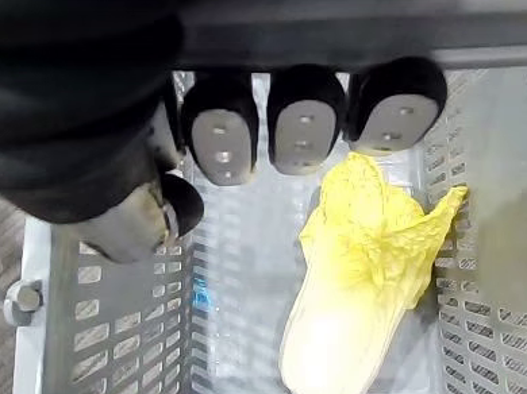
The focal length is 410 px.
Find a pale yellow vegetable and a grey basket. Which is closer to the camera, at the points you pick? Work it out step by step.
Pale yellow vegetable: pixel (370, 244), depth ≈ 29.6 cm
Grey basket: pixel (524, 379), depth ≈ 21.7 cm
Depths: 21.7 < 29.6
Closer to the camera: grey basket
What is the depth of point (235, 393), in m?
0.34
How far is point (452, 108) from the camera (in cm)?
28.1
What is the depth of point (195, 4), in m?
0.07
